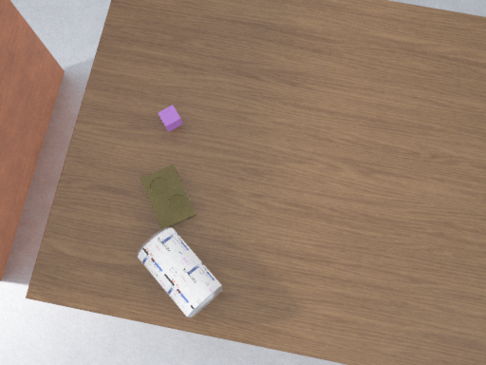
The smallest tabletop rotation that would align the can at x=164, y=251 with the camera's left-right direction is 48°.
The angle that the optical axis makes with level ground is 76°.
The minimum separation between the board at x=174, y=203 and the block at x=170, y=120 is 59 millimeters.
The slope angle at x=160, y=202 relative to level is 0°.
